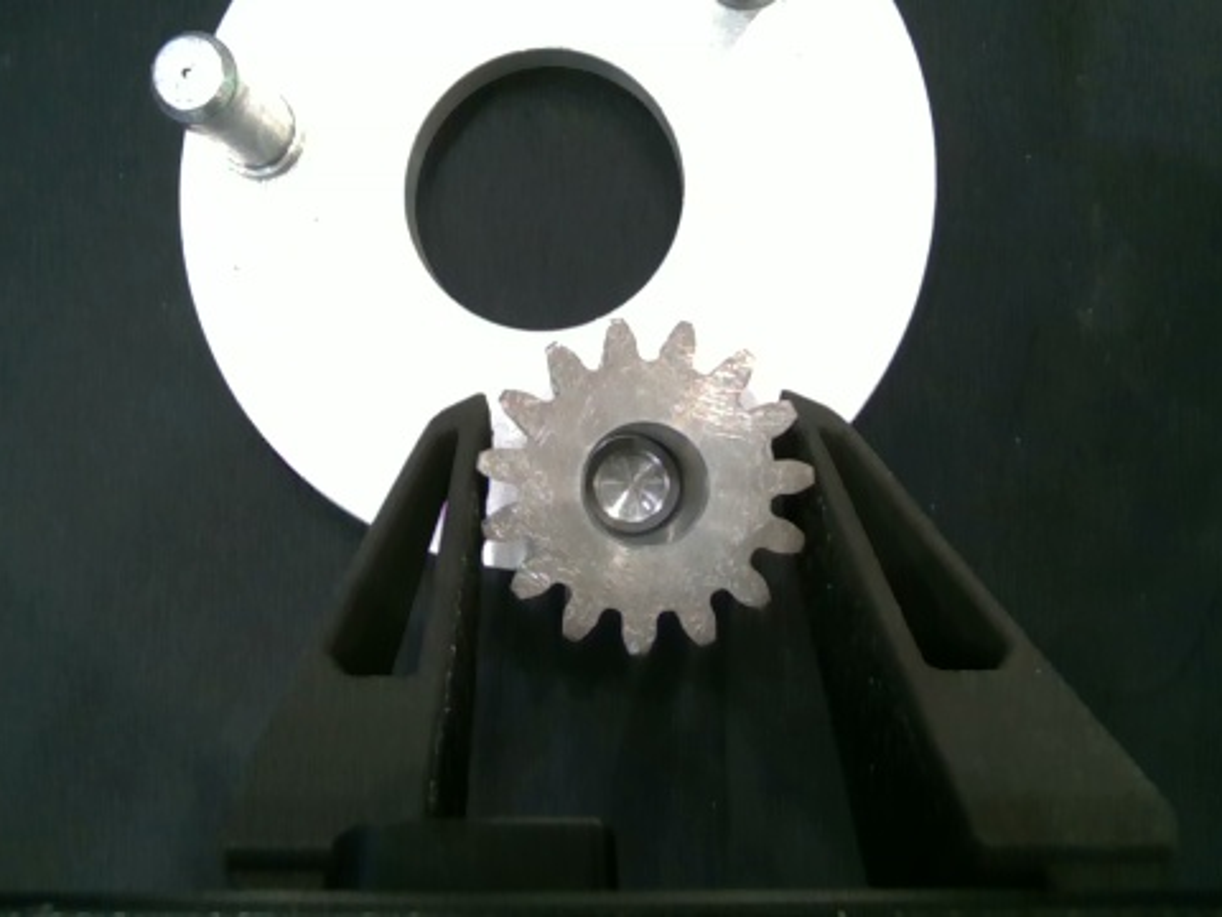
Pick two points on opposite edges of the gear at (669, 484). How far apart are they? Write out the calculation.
Actual size ≈ 3.5 cm
Edges: (520, 496), (809, 473)
Size in pixels = √((809 − 520)² + (496 − 473)²) = 290 px
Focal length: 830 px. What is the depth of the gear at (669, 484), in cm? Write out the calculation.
Depth = focal length × actual size ÷ size in pixels = 830 × 3.5 ÷ 290 = 10.0 cm
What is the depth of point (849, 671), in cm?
8.9
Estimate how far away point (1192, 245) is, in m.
0.14
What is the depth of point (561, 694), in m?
0.16
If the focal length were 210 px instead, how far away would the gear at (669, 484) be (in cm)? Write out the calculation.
Depth = focal length × actual size ÷ size in pixels = 210 × 3.5 ÷ 290 = 2.5 cm
